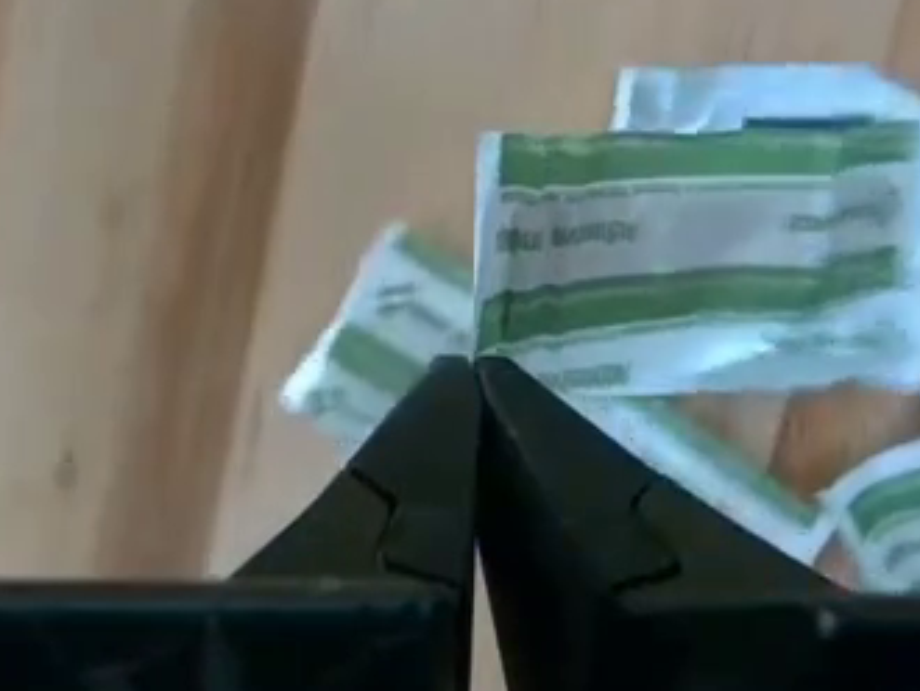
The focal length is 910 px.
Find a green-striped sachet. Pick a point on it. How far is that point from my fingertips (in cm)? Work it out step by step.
Where the fingertips would meet: at (473, 416), depth ≈ 11.0 cm
Green-striped sachet: at (695, 263), depth ≈ 14.0 cm
Ahead = object depth - fingertip depth = 14.0 - 11.0 = 3.0 cm
Right of the fingertips ≈ 3.7 cm
Down from the fingertips ≈ -1.8 cm
Straight-line distance = √(ahead² + right² + down²) = √(3.0² + 3.7² + (-1.8)²) = 5.1 cm
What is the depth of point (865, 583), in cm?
15.1
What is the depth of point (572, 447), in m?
0.08
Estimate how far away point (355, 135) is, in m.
0.14
